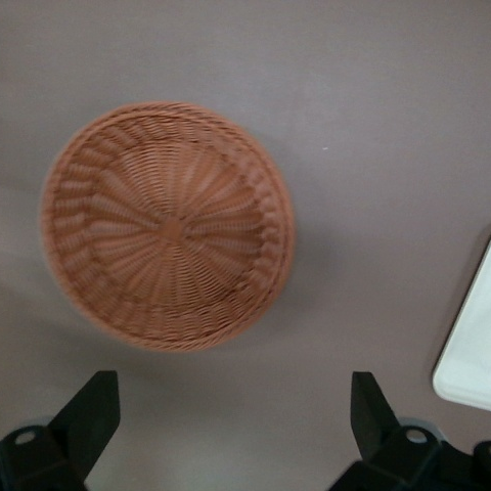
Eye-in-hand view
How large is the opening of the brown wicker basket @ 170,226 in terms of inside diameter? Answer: 27 cm
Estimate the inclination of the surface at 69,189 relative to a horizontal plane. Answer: 57°
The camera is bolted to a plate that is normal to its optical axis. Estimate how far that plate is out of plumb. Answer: 77°
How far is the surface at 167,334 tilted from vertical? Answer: 33°
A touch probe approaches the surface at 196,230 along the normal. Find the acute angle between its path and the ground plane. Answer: 89°
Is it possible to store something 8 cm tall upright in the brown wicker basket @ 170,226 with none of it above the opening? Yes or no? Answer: no
